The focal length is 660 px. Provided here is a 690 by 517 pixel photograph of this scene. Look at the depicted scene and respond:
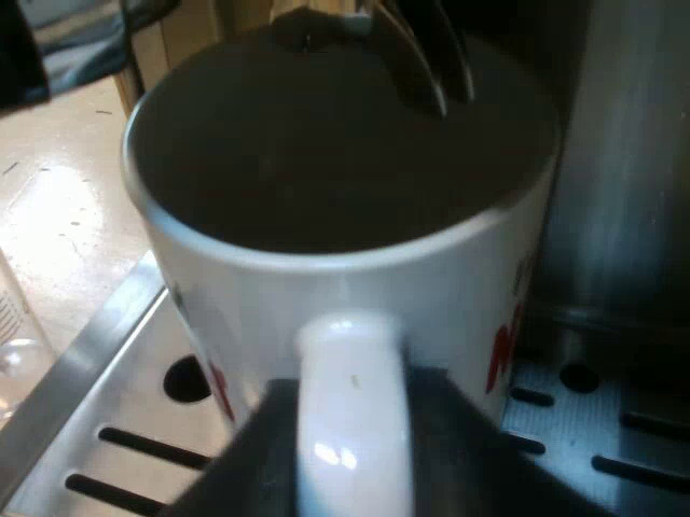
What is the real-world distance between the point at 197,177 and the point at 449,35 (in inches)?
2.44

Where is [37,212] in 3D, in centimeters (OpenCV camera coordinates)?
(-17.3, -3.1, 36.2)

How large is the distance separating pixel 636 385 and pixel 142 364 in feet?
0.487

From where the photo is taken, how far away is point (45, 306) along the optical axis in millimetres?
308

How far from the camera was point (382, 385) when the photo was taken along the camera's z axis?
0.096m

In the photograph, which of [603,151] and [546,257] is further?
[546,257]

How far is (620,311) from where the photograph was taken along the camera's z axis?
198 millimetres

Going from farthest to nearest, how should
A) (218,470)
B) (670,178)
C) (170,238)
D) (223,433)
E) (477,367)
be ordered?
1. (223,433)
2. (670,178)
3. (477,367)
4. (170,238)
5. (218,470)

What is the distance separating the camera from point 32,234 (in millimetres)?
348

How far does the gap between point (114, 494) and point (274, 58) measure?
0.120m

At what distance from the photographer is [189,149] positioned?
5.55 inches

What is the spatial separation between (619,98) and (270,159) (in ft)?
0.273

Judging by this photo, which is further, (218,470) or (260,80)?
(260,80)

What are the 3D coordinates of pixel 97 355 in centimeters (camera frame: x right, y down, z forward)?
(-8.3, 2.8, 21.5)

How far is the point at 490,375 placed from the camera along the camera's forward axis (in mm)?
145

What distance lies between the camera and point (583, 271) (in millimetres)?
193

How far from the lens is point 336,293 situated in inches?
4.06

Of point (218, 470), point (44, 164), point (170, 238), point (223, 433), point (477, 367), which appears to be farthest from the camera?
point (44, 164)

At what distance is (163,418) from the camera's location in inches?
7.59

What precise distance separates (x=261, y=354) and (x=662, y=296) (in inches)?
4.94

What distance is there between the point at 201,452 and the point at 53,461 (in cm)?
4.1

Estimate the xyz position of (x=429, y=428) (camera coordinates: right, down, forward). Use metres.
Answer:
(0.010, 0.021, 0.090)

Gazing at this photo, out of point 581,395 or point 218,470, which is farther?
point 581,395
